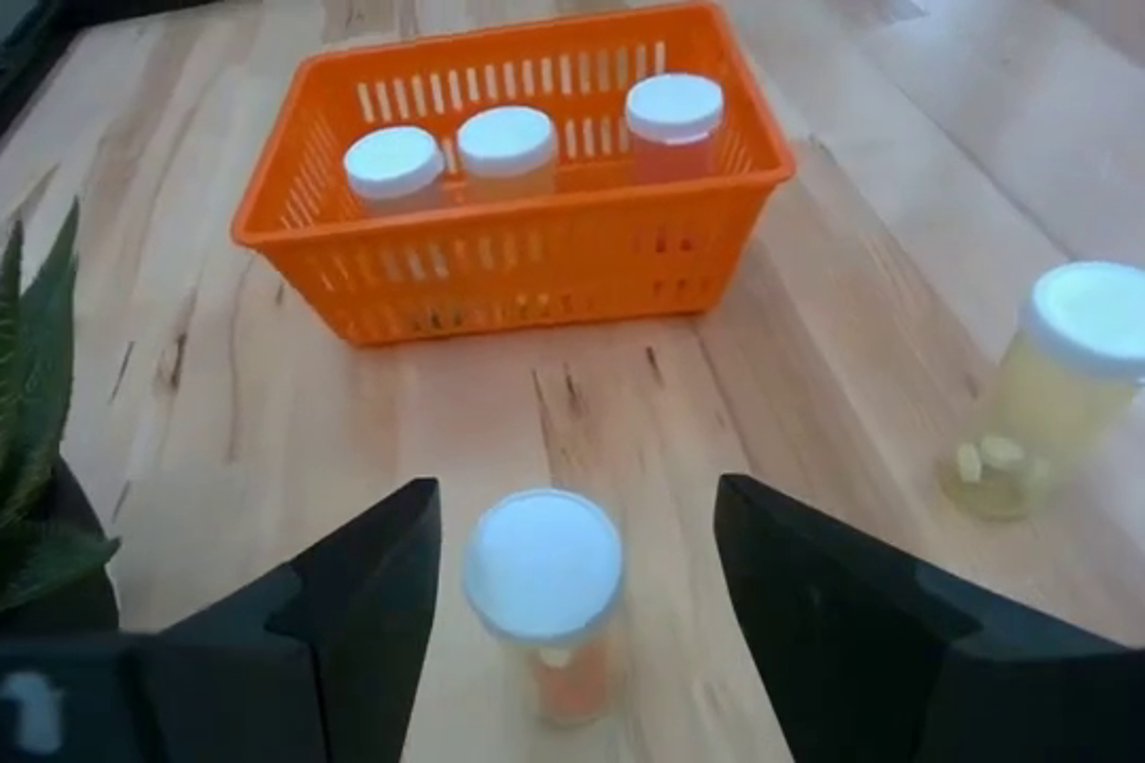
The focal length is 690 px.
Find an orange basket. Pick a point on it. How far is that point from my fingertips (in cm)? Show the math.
Where the fingertips would meet: pixel (585, 507), depth ≈ 11.0 cm
Orange basket: pixel (518, 253), depth ≈ 19.3 cm
Ahead = object depth - fingertip depth = 19.3 - 11.0 = 8.3 cm
Right of the fingertips ≈ -1.1 cm
Down from the fingertips ≈ -5.7 cm
Distance = sqrt(ahead^2 + right^2 + down^2) = sqrt(8.3^2 + (-1.1)^2 + (-5.7)^2) = 10.1 cm
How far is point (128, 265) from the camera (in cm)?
28.6
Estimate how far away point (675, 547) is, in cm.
17.3
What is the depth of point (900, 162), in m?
0.259
